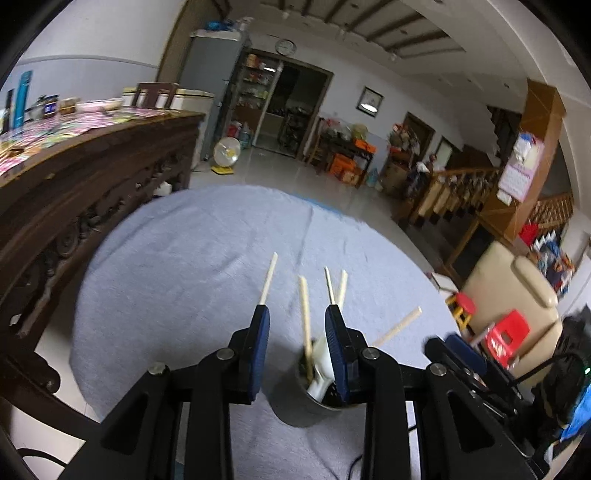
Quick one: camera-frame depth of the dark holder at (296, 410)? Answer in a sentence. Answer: The estimated depth of the dark holder at (296, 410) from the camera is 0.19 metres.
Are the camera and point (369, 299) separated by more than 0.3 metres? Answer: Yep
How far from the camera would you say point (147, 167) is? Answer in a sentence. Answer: The estimated depth of point (147, 167) from the camera is 0.44 metres.
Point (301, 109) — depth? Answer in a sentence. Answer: The camera is separated from point (301, 109) by 4.22 metres.
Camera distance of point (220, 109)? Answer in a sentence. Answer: The range from the camera to point (220, 109) is 2.27 metres.
